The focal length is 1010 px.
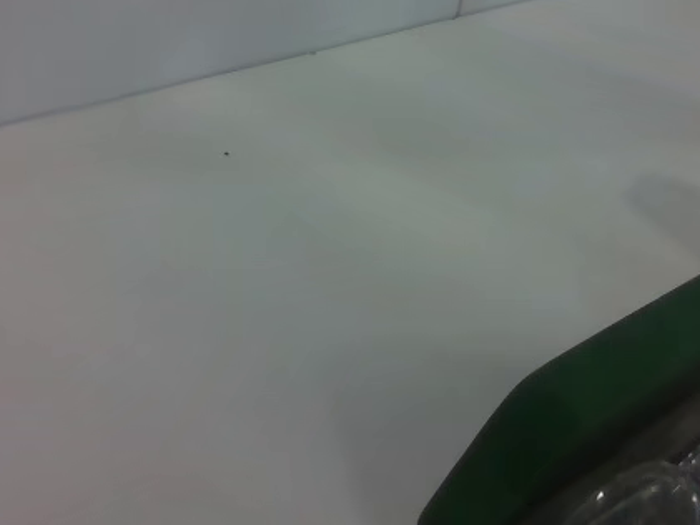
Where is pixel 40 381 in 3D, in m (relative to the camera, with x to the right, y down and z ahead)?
(-0.094, 0.036, 0.313)

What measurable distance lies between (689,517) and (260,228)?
19.5 cm

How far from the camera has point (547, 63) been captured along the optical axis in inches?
24.56

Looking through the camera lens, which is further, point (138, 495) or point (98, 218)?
point (98, 218)

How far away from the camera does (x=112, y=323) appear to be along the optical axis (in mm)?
342

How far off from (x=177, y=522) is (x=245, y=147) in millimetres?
226

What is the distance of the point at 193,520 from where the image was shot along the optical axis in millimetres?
276

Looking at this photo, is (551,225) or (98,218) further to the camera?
(551,225)

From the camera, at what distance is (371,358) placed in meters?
0.347

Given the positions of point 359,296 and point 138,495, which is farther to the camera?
point 359,296

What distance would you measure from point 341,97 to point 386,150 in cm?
6.0

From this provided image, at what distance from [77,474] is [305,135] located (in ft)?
0.791

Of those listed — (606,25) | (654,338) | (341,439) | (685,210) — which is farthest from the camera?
(606,25)

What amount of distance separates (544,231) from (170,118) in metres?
0.182

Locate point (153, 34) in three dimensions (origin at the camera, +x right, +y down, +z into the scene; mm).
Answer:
(-93, -109, 478)

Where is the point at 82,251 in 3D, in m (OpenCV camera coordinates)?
(-0.099, -0.004, 0.376)

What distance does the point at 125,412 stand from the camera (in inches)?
12.09

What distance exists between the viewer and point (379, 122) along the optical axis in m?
0.513

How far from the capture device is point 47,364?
0.320 meters

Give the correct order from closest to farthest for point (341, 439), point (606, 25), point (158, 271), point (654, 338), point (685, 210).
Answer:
point (654, 338), point (341, 439), point (158, 271), point (685, 210), point (606, 25)

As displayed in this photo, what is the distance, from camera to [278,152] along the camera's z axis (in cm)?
46.7

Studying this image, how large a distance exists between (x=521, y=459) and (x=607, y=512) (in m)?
0.067

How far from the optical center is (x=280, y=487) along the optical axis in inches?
11.44
